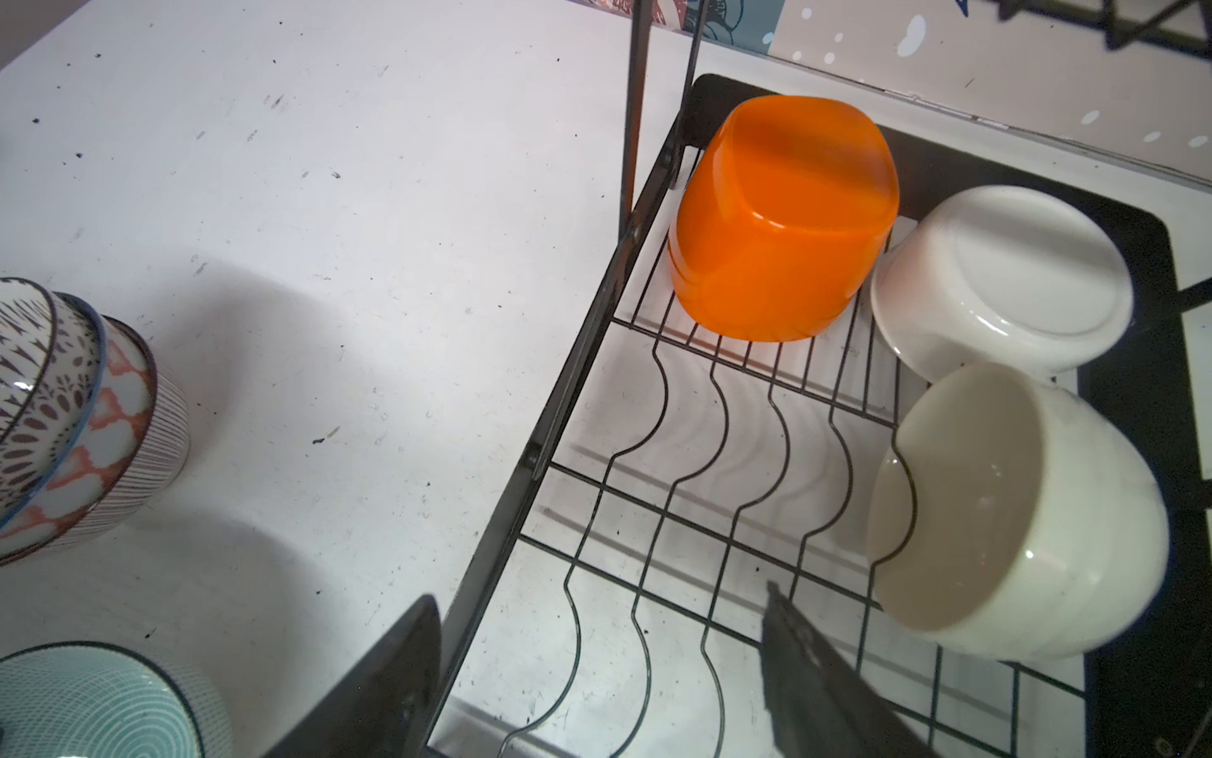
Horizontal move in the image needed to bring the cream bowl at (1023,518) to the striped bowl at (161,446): left.
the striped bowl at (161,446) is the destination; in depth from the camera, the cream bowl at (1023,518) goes farther
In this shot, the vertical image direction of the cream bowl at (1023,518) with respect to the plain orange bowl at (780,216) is down.
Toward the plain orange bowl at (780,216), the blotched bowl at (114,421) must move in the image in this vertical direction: up.
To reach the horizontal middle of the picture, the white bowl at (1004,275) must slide left.
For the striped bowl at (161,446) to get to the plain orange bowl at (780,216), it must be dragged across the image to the right.
